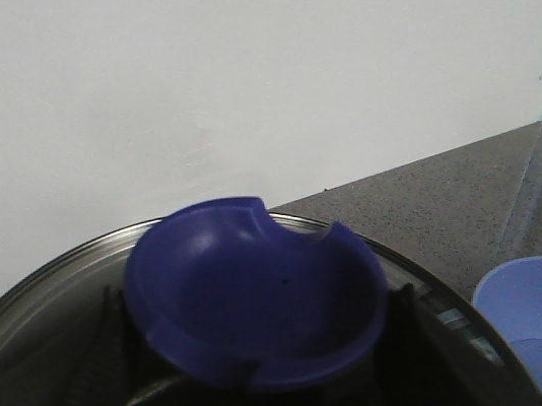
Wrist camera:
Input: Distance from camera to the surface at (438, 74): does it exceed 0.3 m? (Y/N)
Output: Y
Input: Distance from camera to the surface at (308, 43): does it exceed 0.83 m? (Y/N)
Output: N
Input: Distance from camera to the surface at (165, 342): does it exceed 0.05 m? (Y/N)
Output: Y
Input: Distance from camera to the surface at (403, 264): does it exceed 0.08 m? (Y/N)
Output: Y
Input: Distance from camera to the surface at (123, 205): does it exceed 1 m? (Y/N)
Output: N
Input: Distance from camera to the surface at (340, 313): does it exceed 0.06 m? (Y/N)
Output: Y
